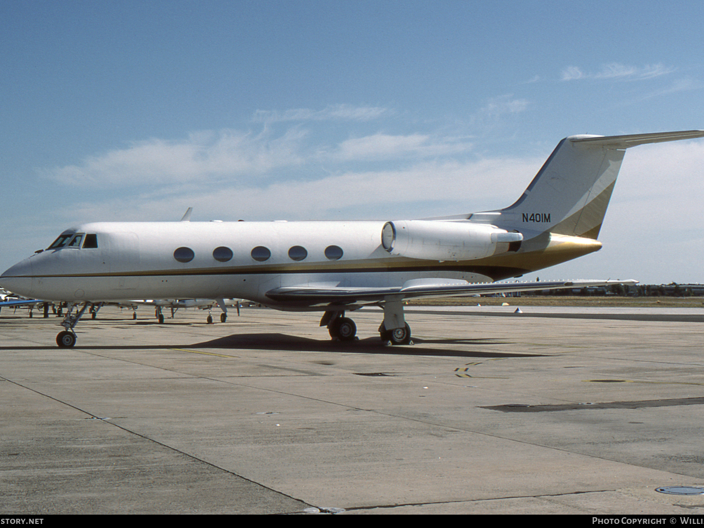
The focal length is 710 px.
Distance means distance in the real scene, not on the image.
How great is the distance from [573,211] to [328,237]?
27.3 ft

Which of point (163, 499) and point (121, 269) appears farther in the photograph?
point (121, 269)

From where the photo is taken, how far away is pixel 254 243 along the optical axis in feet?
69.8

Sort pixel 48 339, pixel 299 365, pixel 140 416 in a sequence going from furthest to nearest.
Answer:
pixel 48 339
pixel 299 365
pixel 140 416

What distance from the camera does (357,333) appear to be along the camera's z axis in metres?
29.7

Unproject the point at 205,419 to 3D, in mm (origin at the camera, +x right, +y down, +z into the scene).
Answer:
(-1775, 1875, 8564)

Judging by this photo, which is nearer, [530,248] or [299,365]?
[299,365]

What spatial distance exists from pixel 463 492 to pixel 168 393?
657 cm

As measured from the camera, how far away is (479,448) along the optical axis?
6.94m

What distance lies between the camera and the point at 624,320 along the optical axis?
127 ft

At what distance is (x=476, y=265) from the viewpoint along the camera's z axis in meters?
22.5

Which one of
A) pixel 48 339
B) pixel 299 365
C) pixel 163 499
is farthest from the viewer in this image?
pixel 48 339

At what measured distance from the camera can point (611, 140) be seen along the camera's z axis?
73.9ft

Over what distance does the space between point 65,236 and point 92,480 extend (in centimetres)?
1592

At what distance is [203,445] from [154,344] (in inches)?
624

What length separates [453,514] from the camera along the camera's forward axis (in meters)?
4.75

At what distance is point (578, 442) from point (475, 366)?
818 cm

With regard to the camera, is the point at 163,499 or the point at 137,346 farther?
the point at 137,346

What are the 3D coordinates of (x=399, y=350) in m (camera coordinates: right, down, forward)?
(1.31, 2.41, 19.68)

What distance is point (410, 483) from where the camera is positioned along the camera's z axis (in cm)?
560

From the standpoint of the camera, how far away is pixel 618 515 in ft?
15.4

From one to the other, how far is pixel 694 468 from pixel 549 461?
121 cm

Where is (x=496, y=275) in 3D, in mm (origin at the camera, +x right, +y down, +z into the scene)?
(4678, 359, 22878)
